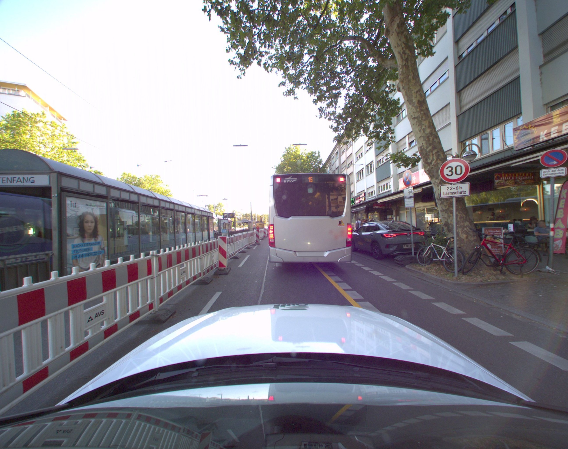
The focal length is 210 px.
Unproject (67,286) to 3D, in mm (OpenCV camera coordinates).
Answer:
(-4808, 1365, 4635)

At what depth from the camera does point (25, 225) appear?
5703mm

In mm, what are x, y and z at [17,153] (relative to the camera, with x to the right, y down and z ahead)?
(-5670, -1450, 4459)

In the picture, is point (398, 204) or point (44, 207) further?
point (398, 204)

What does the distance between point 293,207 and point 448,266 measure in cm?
469

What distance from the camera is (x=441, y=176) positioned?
5.45 m

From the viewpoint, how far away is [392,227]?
8.50m

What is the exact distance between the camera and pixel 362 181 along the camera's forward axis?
90.6ft

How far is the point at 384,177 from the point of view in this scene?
21039 millimetres

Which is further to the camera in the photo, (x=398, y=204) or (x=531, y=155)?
(x=398, y=204)

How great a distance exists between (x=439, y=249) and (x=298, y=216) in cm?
437

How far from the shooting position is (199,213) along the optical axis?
537 inches

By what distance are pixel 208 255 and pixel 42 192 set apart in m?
4.58

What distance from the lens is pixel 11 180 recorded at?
4427mm

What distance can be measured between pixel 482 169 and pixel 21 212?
50.2ft

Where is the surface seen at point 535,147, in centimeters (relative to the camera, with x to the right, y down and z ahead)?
(771, -234, 662)

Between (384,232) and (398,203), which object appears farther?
(398,203)

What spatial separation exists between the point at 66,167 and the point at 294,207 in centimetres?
563

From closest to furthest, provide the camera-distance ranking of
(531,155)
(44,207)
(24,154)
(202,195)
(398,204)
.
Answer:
(24,154)
(44,207)
(531,155)
(398,204)
(202,195)

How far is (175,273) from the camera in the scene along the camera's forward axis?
169 inches

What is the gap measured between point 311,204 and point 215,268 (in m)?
3.77

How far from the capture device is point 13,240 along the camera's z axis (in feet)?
17.9

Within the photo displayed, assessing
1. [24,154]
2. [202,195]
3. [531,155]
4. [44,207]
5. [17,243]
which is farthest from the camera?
[202,195]
